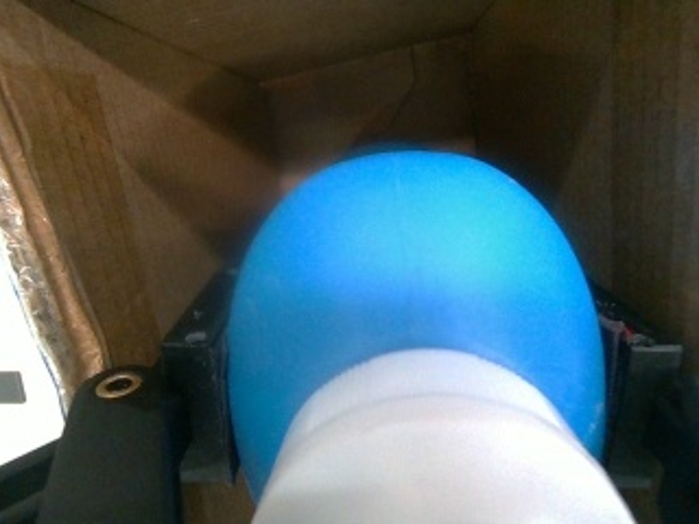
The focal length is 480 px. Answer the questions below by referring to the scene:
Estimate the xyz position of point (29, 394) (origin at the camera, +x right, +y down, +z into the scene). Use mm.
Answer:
(-199, 82, 293)

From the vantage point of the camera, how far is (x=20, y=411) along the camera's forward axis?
0.297 metres

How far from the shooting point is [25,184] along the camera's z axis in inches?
2.76

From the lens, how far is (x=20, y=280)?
0.072m

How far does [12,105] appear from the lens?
0.070 metres

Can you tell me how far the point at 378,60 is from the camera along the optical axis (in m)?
0.208

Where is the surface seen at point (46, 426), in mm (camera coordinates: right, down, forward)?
(-192, 105, 298)

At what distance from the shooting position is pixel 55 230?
0.077 metres

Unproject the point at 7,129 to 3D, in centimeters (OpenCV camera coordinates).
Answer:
(-4.9, -1.9, 6.8)

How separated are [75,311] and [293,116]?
0.158 meters

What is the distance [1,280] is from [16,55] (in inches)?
9.96

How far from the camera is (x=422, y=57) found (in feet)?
0.680

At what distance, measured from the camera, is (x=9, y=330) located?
0.922 ft

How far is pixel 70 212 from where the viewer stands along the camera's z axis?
0.081 metres

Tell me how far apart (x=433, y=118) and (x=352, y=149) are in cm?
3.9
